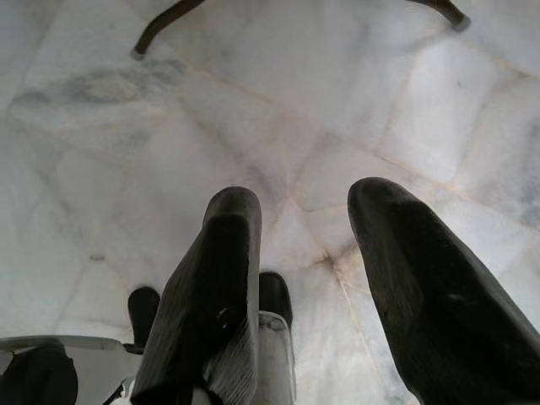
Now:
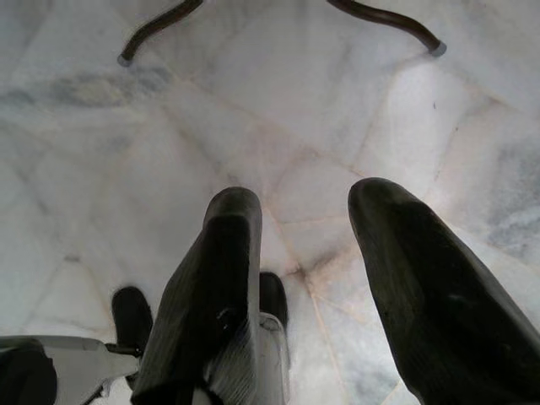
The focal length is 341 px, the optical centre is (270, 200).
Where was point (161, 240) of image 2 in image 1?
[185, 234]
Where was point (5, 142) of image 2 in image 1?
[24, 143]
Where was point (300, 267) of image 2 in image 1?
[328, 254]
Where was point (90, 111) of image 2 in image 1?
[106, 108]
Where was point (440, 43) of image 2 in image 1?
[463, 16]
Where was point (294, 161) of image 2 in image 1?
[316, 148]
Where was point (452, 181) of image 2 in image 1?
[481, 161]
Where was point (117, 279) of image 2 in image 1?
[142, 277]
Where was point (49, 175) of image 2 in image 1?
[69, 175]
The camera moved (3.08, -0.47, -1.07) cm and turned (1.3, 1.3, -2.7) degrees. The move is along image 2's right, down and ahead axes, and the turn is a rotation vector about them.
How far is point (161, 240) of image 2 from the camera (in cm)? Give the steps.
In image 1: (185, 234)
Lens distortion: small
Without the rotation = (185, 234) rotated by (-1.3, -1.3, 2.7) degrees = (175, 238)
Shift in x = 175 − 161 = 14 px
Pixels from centre = 175 − 270 = -95 px
Depth = (focal length × move right − pixels from centre × move ahead) ÷ shift = (341 × 3.08 − (-95) × (-1.07)) ÷ 14 = (1050.28 − 101.65) ÷ 14 = 948.63 ÷ 14 = 67.8 cm
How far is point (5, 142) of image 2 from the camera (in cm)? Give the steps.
In image 1: (24, 143)
Lens distortion: small
Without the rotation = (24, 143) rotated by (-1.3, -1.3, 2.7) degrees = (16, 138)
Shift in x = 16 − 5 = 11 px
Pixels from centre = 16 − 270 = -254 px
Depth = (focal length × move right − pixels from centre × move ahead) ÷ shift = (341 × 3.08 − (-254) × (-1.07)) ÷ 11 = (1050.28 − 271.78) ÷ 11 = 778.5 ÷ 11 = 70.8 cm
